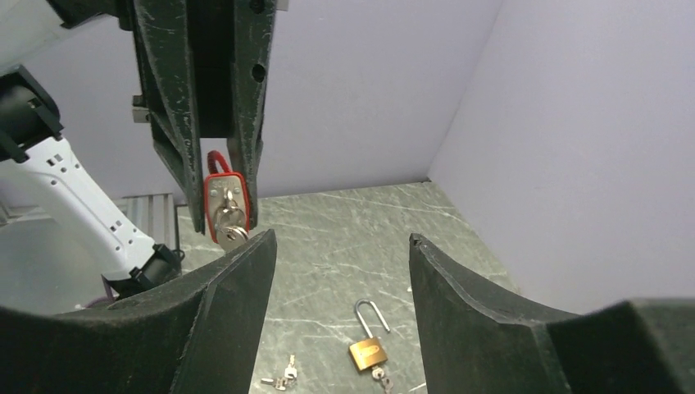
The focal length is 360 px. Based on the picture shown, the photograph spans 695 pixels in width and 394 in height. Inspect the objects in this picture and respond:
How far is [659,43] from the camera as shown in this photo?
1.787ft

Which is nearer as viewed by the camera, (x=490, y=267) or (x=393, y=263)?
(x=393, y=263)

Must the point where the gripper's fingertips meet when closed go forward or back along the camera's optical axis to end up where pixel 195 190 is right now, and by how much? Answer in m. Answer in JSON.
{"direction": "forward", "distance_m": 0.027}

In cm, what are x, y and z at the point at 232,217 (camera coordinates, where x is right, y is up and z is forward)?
(-5.7, -1.0, 16.5)

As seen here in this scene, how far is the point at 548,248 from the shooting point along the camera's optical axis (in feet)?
2.471

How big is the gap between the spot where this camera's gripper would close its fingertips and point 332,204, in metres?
0.757

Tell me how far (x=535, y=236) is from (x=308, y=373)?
21.69 inches

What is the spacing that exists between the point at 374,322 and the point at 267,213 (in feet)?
1.140

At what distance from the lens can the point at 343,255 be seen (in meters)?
0.788

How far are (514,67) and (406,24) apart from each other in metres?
0.262

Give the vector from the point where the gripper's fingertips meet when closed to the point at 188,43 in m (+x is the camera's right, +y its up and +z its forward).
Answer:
(-0.075, 0.093, 0.023)

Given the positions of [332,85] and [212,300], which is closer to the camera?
[212,300]

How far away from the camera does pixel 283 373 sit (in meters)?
0.575

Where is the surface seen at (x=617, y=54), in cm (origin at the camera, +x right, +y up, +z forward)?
(44.7, 23.8, 59.6)

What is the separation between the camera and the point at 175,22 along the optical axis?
0.166m

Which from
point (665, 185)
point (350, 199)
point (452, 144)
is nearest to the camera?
point (665, 185)

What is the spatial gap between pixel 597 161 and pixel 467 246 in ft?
1.157

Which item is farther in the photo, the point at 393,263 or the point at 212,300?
the point at 393,263

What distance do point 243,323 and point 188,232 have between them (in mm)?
713

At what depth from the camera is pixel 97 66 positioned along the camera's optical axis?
1.921ft

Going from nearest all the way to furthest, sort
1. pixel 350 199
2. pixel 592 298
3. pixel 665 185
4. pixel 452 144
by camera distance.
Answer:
1. pixel 665 185
2. pixel 592 298
3. pixel 350 199
4. pixel 452 144

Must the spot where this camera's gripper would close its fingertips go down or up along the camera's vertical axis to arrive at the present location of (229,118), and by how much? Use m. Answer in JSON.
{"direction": "up", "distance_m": 0.066}

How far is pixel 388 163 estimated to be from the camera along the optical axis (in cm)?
100.6

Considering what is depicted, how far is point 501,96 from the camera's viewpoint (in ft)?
2.715

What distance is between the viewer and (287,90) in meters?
0.738

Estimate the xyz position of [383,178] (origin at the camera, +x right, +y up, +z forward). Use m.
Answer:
(0.087, 0.049, 1.039)
